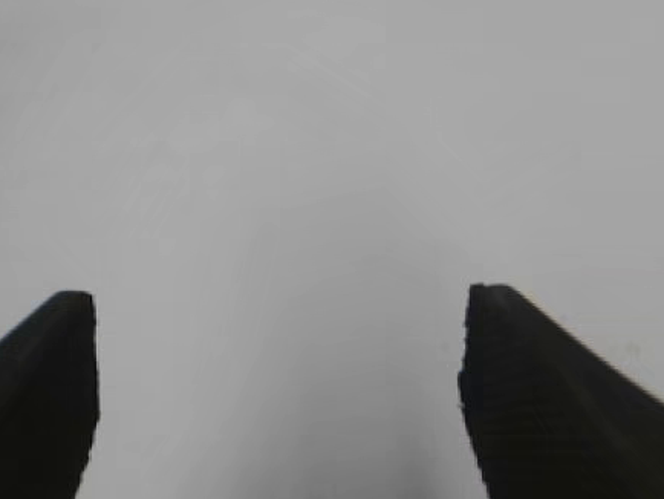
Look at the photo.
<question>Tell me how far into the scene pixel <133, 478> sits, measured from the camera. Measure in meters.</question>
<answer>0.340m</answer>
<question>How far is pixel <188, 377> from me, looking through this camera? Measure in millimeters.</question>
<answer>365mm</answer>
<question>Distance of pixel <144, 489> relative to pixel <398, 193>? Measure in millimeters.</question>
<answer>203mm</answer>
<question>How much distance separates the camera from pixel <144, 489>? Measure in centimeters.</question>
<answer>33.8cm</answer>
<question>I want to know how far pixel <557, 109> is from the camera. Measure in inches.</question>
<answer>18.3in</answer>
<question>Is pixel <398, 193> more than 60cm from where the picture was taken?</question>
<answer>no</answer>
